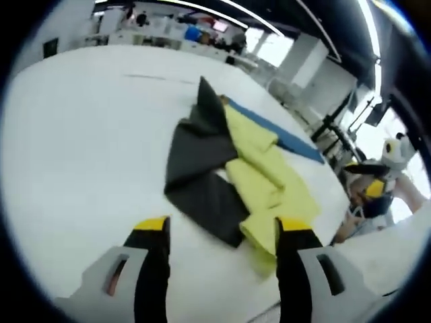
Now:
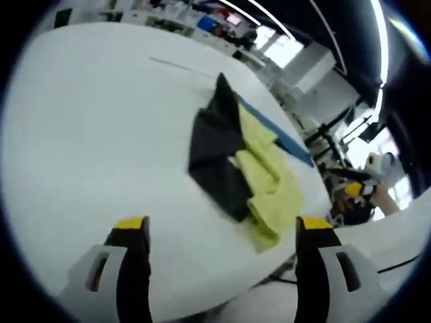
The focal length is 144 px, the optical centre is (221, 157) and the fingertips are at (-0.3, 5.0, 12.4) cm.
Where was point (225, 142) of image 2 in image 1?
[211, 154]
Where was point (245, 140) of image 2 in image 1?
[237, 147]
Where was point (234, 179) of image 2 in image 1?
[225, 196]
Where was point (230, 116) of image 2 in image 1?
[217, 123]
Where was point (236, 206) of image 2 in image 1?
[229, 230]
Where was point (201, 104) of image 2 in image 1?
[183, 114]
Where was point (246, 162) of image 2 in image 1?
[240, 173]
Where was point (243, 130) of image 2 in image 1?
[233, 136]
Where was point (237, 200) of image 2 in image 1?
[230, 223]
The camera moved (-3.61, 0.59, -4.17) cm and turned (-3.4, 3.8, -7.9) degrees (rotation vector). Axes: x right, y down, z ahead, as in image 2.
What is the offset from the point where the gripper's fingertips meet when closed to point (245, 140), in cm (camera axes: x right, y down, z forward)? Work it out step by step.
Match in image 1: (237, 147)
Lens distortion: small
Corrected for the turn = (237, 147) rotated by (3.4, -3.8, 7.9) degrees = (229, 140)
Parallax in x = 229 − 245 = -16 px
Pixels from centre = 229 − 221 = 8 px
Depth = (focal length × move right − pixels from centre × move ahead) / parallax = (144 × (-3.61) − 8 × (-4.17)) / (-16) = (-519.84 − (-33.36)) / (-16) = -486.48 / (-16) = 30.4 cm
Right of the camera ≈ 5.1 cm
Down from the camera ≈ -3.8 cm
From the fingertips = (right, down, depth) − fingertips = (5.1, -3.8, 30.4) − (-0.3, 5.0, 12.4) = (5.4, -8.8, 18.0) cm
Between the fingers? no
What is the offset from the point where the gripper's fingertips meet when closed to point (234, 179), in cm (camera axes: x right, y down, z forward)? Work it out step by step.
Match in image 1: (225, 196)
Lens distortion: small
Corrected for the turn = (225, 196) rotated by (3.4, -3.8, 7.9) degrees = (211, 187)
Parallax in x = 211 − 234 = -23 px
Pixels from centre = 211 − 221 = -10 px
Depth = (focal length × move right − pixels from centre × move ahead) / parallax = (144 × (-3.61) − (-10) × (-4.17)) / (-23) = (-519.84 − 41.7) / (-23) = -561.54 / (-23) = 24.4 cm
Right of the camera = (x − centre x) × depth / focal length = (234 − 221) × 24.4 / 144 = 2.2 cm
Down from the camera = (y − centre y) × depth / focal length = (179 − 157) × 24.4 / 144 = 3.7 cm
From the fingertips = (right, down, depth) − fingertips = (2.2, 3.7, 24.4) − (-0.3, 5.0, 12.4) = (2.5, -1.3, 12.0) cm
Between the fingers? no
